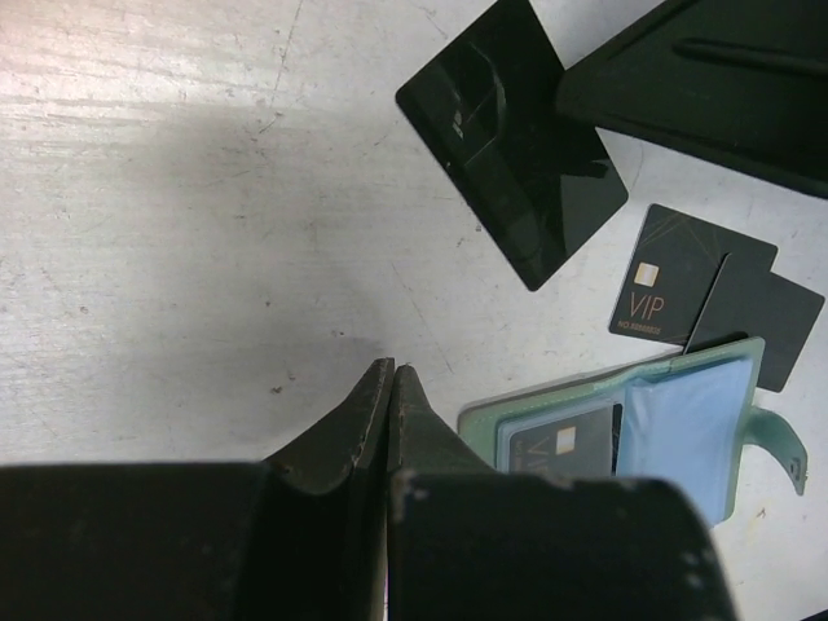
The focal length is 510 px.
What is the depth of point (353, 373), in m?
0.170
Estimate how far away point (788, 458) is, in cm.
23.5
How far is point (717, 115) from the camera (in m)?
0.126
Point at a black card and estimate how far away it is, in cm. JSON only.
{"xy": [679, 252], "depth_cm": 20.9}
